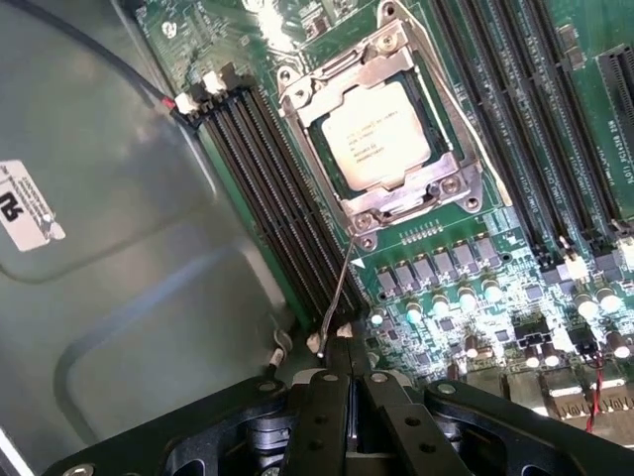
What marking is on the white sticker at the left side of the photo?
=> It has bold black lettering on a white background.
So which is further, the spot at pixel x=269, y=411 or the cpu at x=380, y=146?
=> the cpu at x=380, y=146
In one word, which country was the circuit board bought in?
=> Unknown
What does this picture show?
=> A black gripper is reaching toward a green computer motherboard with a processor and black memory slots, mounted in a grey metal case.
